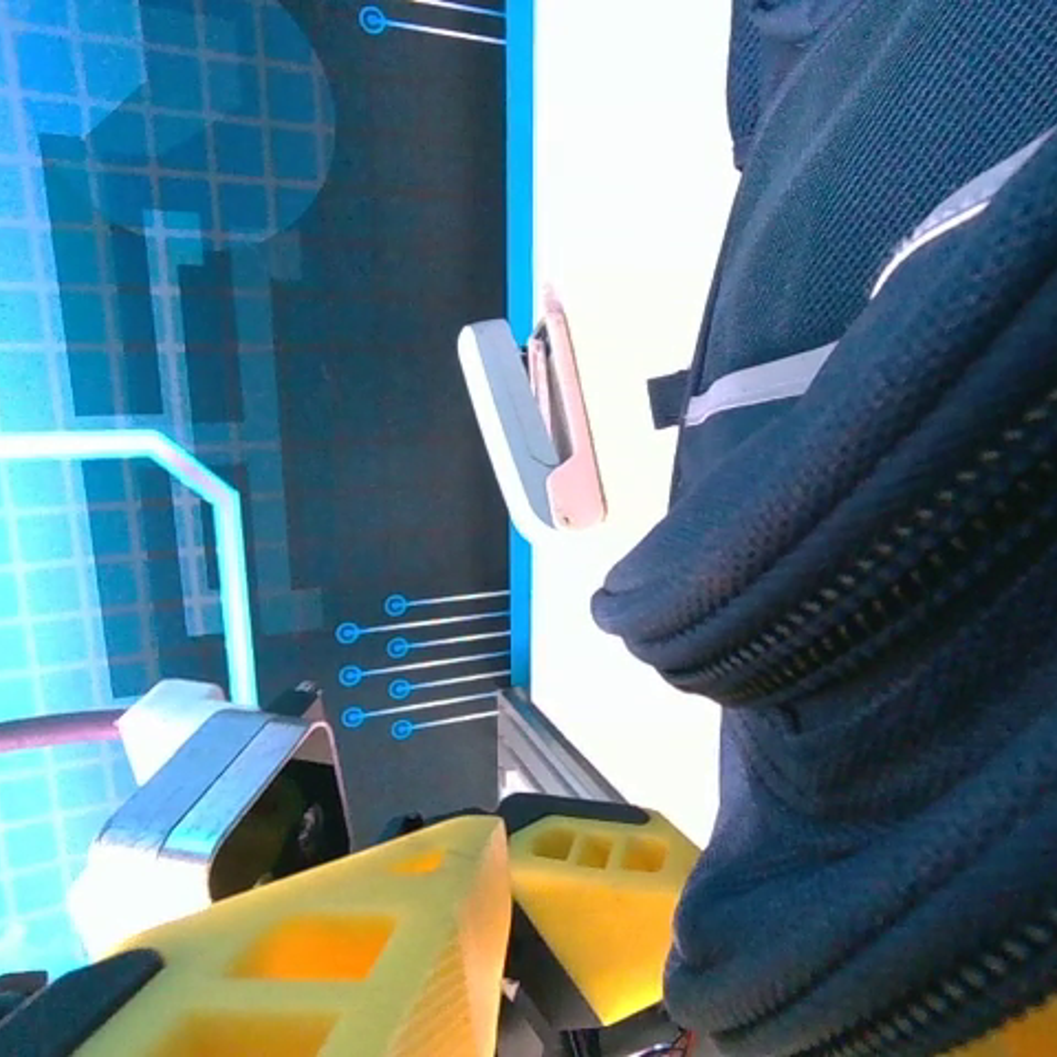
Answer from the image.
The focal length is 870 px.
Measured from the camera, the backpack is 55 mm away.
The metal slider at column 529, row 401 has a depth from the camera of 540 mm.
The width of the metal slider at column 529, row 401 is 66 mm.
